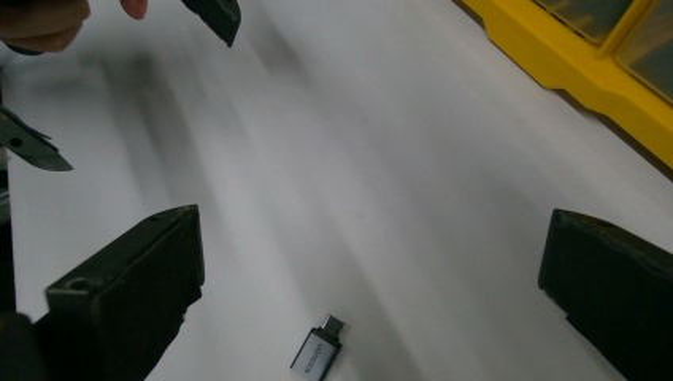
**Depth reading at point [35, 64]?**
about 25.4 cm

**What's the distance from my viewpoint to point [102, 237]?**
about 18.5 cm

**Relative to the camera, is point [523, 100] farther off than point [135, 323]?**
yes

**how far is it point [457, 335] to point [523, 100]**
about 13.1 cm

